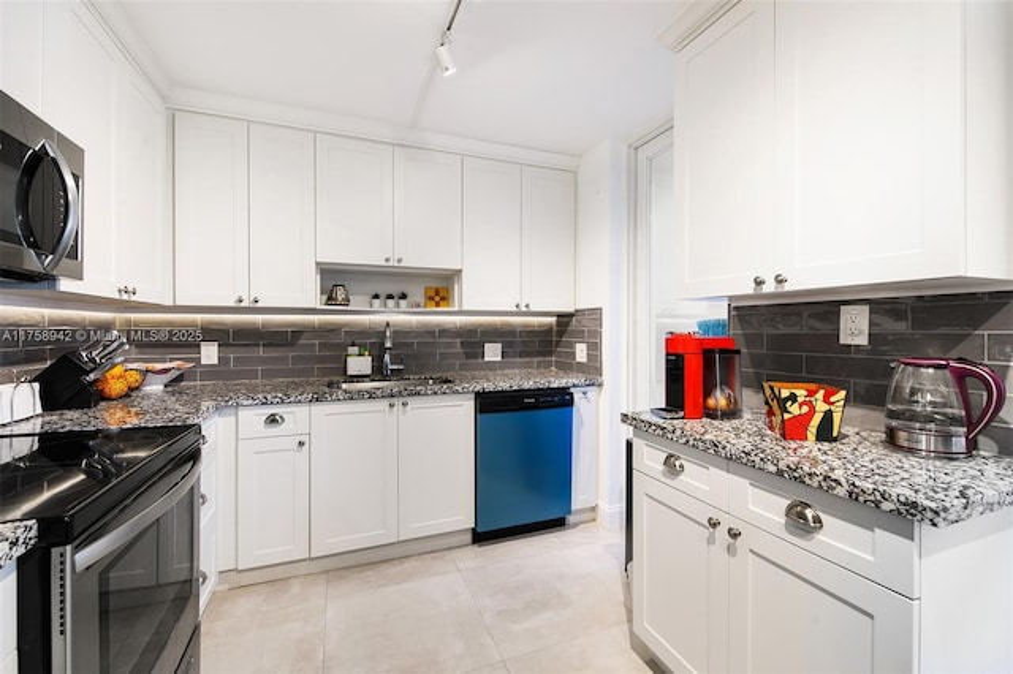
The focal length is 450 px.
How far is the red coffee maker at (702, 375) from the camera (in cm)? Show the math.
Edges: (695, 332), (695, 419)
Physical size ~ 31.5 cm
Size in pixels = 419 - 332 = 87 px
Distance from the camera = focal length * physical size / size in pixels = 450 * 31.5 / 87 = 162.9 cm
